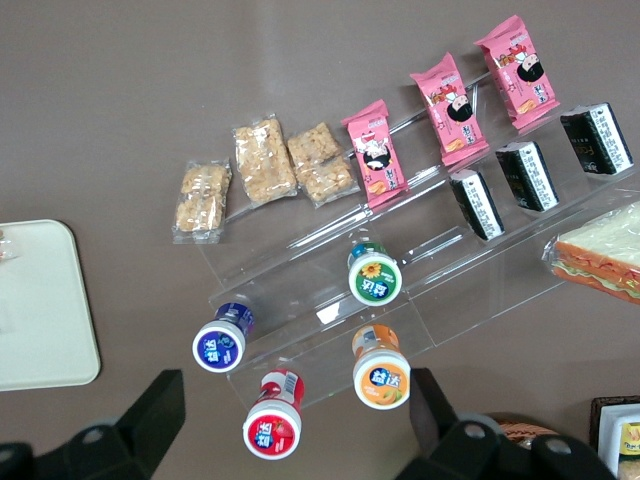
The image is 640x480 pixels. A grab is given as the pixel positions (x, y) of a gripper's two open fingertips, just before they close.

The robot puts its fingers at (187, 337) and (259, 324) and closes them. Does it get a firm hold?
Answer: Yes

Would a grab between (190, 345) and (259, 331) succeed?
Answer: Yes

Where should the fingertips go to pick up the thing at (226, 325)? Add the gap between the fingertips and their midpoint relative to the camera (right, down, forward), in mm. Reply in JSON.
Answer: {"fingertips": [[197, 321], [252, 355]], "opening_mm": 76, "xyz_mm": [-117, 115, 453]}

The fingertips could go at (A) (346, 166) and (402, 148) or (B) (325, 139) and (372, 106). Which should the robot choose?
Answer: A

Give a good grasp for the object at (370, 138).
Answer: [[350, 167], [399, 149]]

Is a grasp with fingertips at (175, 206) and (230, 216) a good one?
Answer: Yes

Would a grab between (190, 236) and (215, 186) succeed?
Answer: No

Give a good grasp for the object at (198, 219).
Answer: [[174, 199], [233, 207]]

